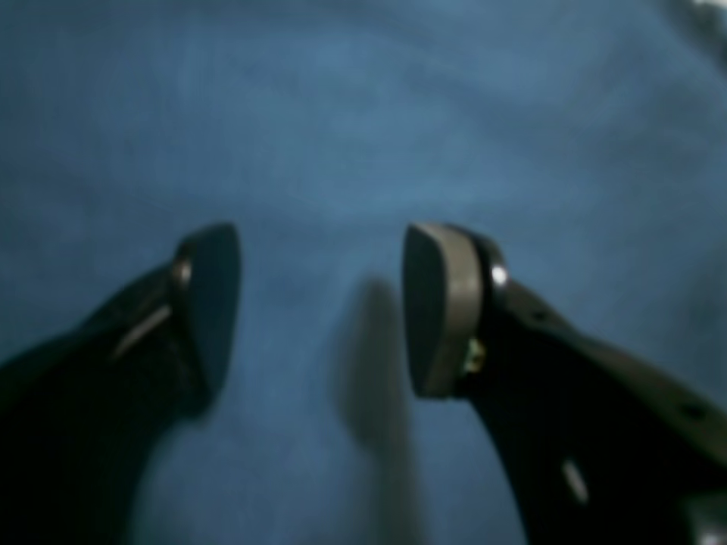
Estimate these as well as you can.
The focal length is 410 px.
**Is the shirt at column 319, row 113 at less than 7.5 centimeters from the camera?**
No.

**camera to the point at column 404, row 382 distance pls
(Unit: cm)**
13.9 centimeters.

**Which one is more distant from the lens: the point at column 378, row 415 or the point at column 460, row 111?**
The point at column 460, row 111.

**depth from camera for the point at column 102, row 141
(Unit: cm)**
11.2 centimeters.

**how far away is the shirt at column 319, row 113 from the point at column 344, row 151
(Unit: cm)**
1.5 centimeters.

